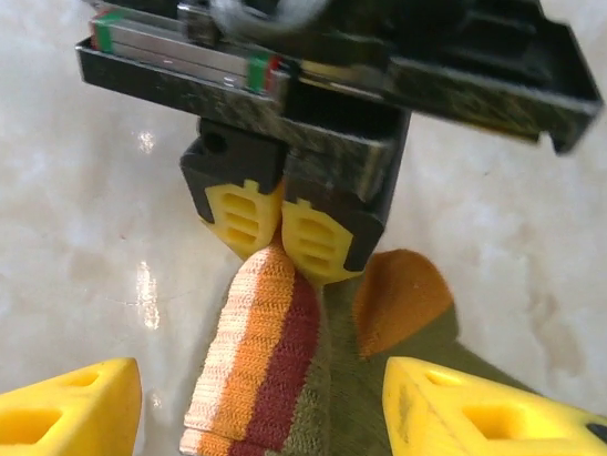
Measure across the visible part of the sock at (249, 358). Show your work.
Actual size ≈ 3.9 cm
Endpoints: (206, 357), (329, 360)
Size in pixels = √((329 - 206)² + (360 - 357)²) = 123 px
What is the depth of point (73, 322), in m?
0.149
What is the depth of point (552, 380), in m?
0.198
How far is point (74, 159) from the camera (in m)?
0.166
